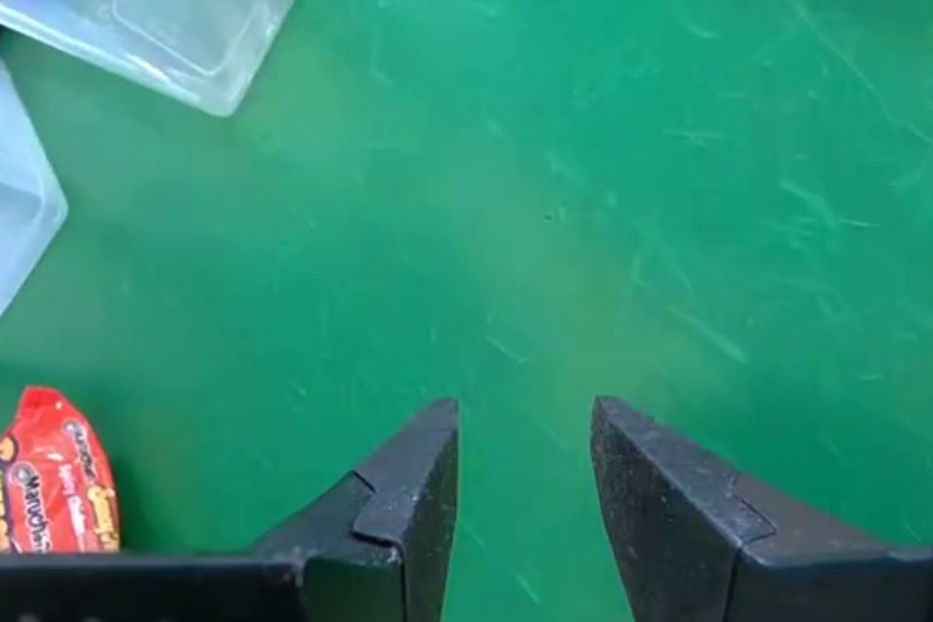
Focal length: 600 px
gripper tip distance to the beef packet (millimeters): 293
